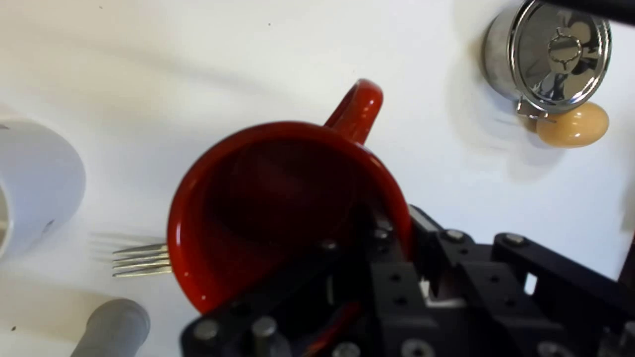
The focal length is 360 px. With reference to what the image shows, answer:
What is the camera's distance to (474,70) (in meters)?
0.33

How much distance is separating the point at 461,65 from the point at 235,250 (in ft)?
0.86

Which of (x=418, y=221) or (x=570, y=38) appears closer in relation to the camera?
(x=418, y=221)

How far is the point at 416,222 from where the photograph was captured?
14.1cm

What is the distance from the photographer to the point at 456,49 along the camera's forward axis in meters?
0.32

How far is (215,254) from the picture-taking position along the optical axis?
0.17m

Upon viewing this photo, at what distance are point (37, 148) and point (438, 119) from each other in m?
0.30

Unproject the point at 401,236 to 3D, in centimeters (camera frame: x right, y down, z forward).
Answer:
(3.2, 2.1, 13.8)

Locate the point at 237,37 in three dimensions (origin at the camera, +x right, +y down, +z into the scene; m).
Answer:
(-0.061, -0.109, 0.278)

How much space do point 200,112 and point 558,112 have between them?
29.5 centimetres

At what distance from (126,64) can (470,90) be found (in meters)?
0.28

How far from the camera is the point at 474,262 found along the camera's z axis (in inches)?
4.12

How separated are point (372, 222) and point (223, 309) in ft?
0.23

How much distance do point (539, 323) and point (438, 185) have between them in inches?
10.55

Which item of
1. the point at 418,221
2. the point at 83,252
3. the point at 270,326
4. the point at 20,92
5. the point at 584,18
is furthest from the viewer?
the point at 584,18

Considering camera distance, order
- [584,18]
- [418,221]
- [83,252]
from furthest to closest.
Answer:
[584,18], [83,252], [418,221]

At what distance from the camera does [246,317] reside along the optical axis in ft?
0.29

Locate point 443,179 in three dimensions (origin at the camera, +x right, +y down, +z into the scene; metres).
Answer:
(0.116, -0.001, 0.337)

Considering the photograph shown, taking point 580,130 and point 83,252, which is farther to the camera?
point 580,130

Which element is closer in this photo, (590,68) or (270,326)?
(270,326)

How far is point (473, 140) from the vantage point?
339mm

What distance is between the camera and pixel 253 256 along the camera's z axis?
0.598 feet

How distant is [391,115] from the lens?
0.32 metres
